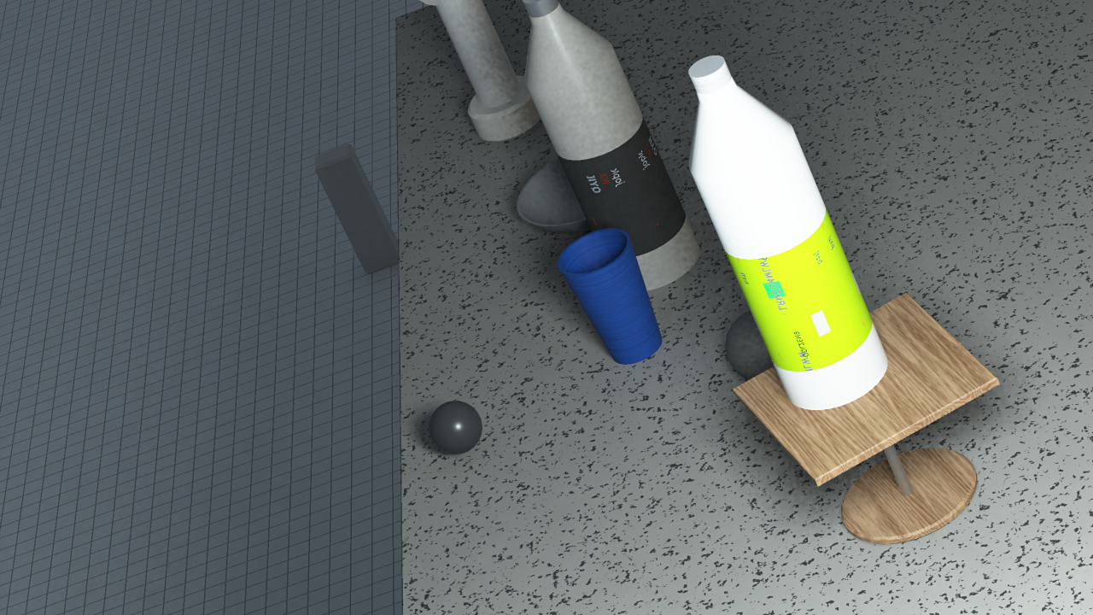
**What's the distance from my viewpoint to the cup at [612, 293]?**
Approx. 11 ft

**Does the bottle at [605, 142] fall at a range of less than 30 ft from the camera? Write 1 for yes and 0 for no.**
1

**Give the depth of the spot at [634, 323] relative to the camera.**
Approx. 11 ft

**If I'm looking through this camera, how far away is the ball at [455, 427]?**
Approx. 11 ft

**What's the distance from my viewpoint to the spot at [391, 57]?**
Approx. 20 ft

